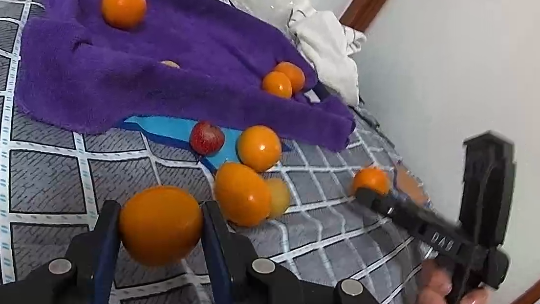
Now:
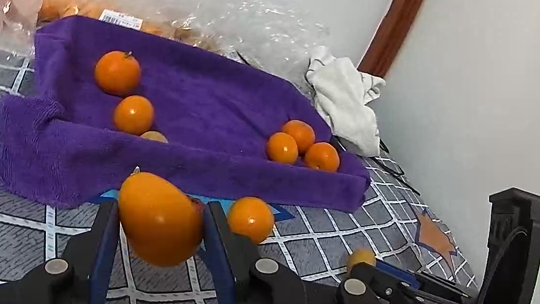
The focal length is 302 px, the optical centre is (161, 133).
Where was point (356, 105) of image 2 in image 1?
[339, 56]
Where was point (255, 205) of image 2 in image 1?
[265, 133]
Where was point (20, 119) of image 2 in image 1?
[49, 41]
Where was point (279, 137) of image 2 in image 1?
[275, 76]
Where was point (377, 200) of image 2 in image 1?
[359, 145]
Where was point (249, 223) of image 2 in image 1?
[260, 150]
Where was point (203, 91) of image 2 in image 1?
[199, 30]
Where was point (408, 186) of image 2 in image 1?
[384, 137]
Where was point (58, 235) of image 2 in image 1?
[90, 160]
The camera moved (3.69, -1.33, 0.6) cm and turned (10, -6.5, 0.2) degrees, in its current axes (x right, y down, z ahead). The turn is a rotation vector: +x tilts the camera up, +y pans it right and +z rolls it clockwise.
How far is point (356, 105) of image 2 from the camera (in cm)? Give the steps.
In image 1: (339, 56)
Lens distortion: too large to triangulate
Estimated depth ≈ 40.0 cm
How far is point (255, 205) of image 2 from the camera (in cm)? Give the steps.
In image 1: (265, 133)
Lens distortion: too large to triangulate
Estimated depth ≈ 19.4 cm
